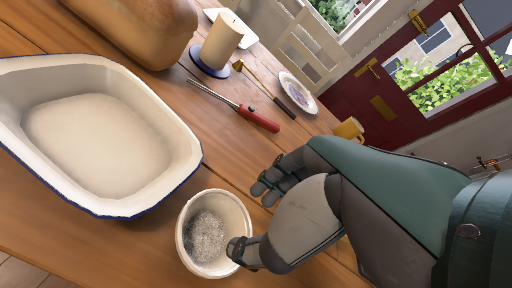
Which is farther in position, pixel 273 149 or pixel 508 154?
pixel 508 154

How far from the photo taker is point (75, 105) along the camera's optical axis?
0.218 metres

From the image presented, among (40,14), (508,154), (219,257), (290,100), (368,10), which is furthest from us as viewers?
(508,154)

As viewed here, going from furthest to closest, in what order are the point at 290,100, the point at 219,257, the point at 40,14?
the point at 290,100 → the point at 40,14 → the point at 219,257

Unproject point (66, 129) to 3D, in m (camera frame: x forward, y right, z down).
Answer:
(0.200, -0.209, -0.016)

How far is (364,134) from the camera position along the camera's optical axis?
5.358ft

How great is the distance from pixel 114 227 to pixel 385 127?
185.4cm

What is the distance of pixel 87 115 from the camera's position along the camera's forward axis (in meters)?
0.221

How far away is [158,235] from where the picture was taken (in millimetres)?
204

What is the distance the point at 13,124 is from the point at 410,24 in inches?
66.08

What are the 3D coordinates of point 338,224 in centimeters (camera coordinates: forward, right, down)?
(7.5, 3.4, 3.3)

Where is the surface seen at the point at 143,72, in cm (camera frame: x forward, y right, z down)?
(31.1, -19.3, -12.2)

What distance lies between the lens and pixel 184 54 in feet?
1.344

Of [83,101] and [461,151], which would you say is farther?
[461,151]

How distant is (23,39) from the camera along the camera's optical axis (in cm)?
22.4

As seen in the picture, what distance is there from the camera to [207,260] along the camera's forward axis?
21.0 centimetres

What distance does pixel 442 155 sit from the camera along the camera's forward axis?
155.5 cm

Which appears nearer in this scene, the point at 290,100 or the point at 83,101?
the point at 83,101

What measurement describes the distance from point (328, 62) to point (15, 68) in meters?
1.513

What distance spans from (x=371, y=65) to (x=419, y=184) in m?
1.577

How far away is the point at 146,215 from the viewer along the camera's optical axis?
20.6cm

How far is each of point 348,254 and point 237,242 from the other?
37.9 cm

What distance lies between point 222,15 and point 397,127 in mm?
1698
